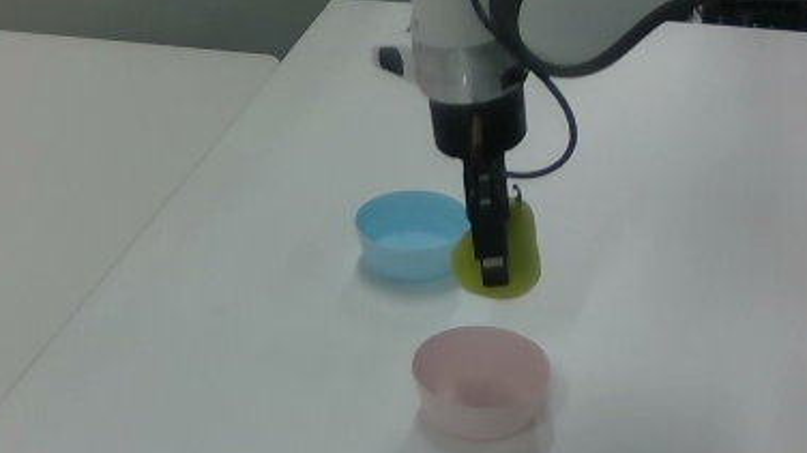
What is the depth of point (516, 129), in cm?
102.9
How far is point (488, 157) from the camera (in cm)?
103.3
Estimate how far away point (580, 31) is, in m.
0.846
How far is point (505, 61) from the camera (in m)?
0.981
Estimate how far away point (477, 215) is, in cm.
103.2
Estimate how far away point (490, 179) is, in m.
1.045
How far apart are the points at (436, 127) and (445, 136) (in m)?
0.012
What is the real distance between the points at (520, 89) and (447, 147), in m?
0.071
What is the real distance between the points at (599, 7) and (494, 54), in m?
0.144
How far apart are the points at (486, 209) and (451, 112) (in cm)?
8.0
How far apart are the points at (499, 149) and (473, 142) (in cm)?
2.2
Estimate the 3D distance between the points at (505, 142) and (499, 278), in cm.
12.2
